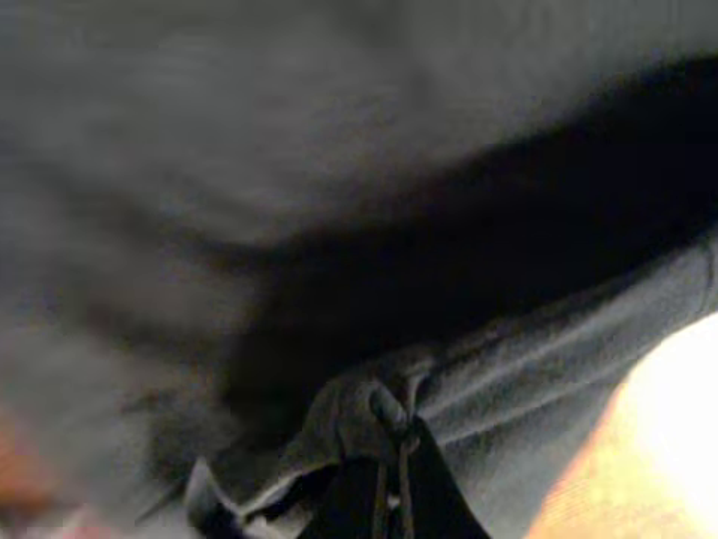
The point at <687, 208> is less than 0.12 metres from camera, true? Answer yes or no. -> no
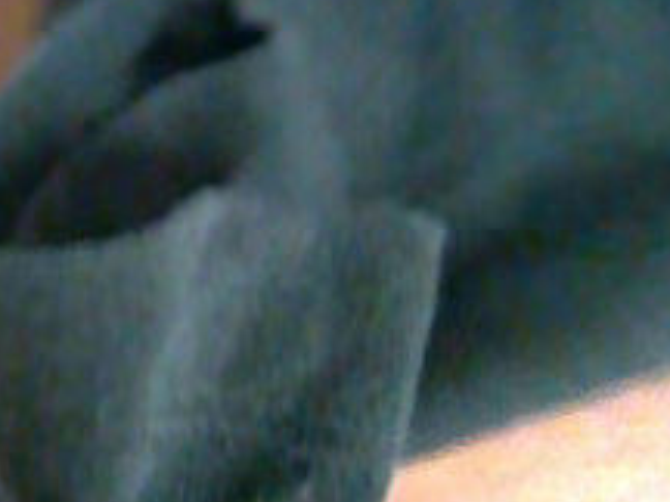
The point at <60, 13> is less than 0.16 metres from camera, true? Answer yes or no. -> no
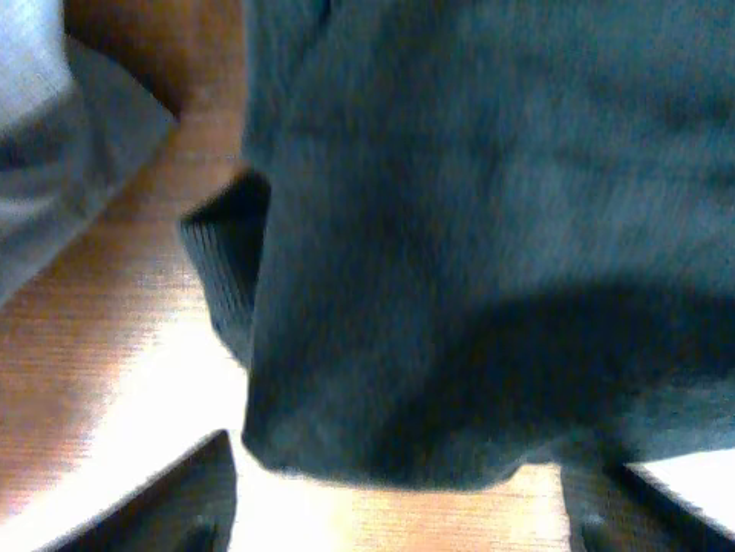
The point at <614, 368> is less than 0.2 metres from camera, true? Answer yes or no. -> yes
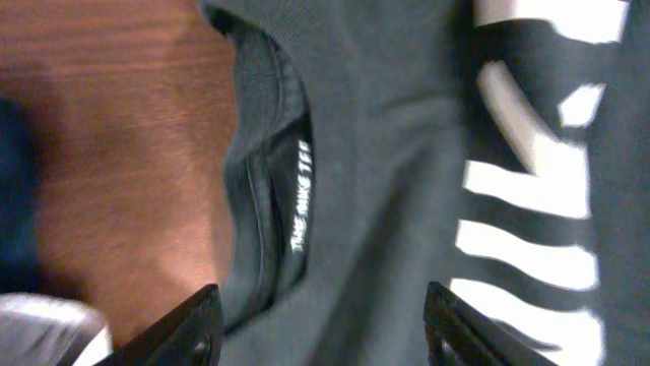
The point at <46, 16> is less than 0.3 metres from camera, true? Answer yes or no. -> yes
